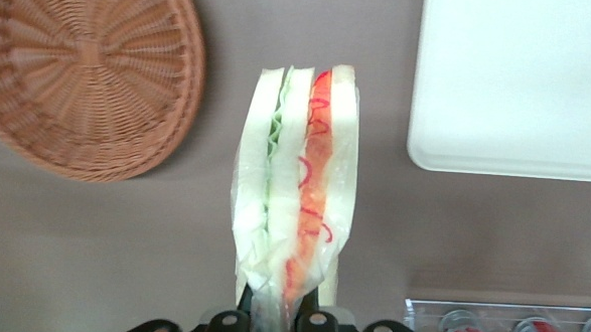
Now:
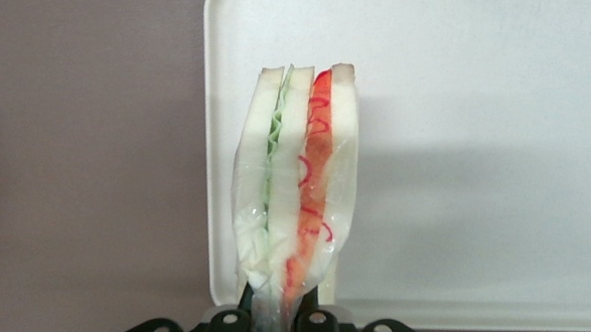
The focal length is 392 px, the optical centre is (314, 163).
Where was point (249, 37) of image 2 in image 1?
out of view
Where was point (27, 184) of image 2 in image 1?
hidden
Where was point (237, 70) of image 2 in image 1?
out of view
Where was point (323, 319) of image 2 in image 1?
on the gripper
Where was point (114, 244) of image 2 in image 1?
hidden
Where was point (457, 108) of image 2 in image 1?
out of view
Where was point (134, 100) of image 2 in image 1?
[373, 15]
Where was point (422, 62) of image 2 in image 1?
out of view
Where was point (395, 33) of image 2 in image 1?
out of view
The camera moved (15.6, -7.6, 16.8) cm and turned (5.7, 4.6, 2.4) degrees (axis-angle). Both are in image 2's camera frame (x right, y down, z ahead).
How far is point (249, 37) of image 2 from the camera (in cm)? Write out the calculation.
Match in image 1: out of view, so can't triangulate
Depth: about 27.5 cm
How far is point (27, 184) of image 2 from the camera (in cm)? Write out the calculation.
Match in image 1: hidden, so can't triangulate
Depth: about 29.5 cm
